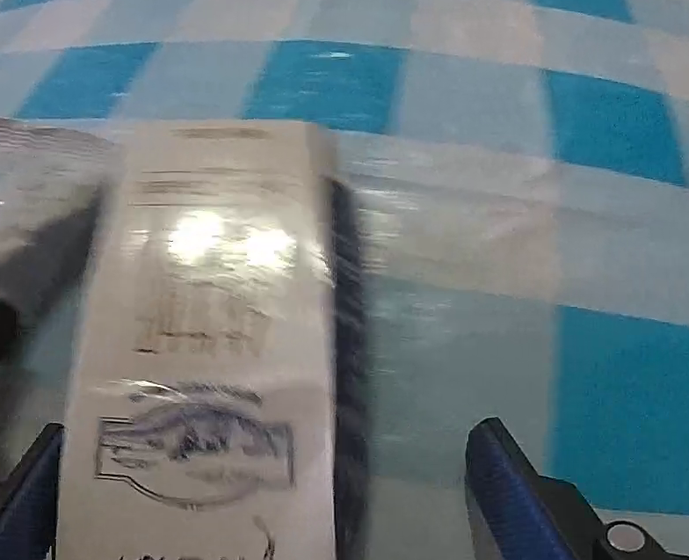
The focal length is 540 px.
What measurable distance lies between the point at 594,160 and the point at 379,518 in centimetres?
13.7

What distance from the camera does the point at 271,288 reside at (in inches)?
4.46

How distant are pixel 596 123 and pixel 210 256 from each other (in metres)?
0.152

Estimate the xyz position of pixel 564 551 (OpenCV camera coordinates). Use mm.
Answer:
(36, 42, 74)

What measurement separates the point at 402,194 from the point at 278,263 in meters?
0.065

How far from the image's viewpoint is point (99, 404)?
96 mm

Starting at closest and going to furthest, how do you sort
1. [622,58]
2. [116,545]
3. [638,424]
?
[116,545] < [638,424] < [622,58]

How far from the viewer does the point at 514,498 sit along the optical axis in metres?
0.093

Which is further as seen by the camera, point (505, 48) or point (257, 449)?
point (505, 48)

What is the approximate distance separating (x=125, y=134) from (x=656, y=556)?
0.207 meters

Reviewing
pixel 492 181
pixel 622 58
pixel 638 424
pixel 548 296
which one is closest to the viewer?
pixel 638 424

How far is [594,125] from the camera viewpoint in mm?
183

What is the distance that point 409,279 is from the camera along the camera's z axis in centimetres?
15.2

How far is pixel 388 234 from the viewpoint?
160mm

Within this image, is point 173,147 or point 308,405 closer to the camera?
point 308,405

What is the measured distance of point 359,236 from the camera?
0.526ft

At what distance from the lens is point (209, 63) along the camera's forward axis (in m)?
0.213

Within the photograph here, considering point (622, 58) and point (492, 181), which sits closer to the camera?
point (492, 181)

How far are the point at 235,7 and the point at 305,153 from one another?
0.486 ft

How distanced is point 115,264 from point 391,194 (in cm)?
8.9

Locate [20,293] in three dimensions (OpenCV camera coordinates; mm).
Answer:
(-95, 4, 140)

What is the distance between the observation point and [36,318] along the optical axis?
0.486 ft

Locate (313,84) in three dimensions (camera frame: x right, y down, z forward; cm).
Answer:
(-1.1, -7.5, 19.9)
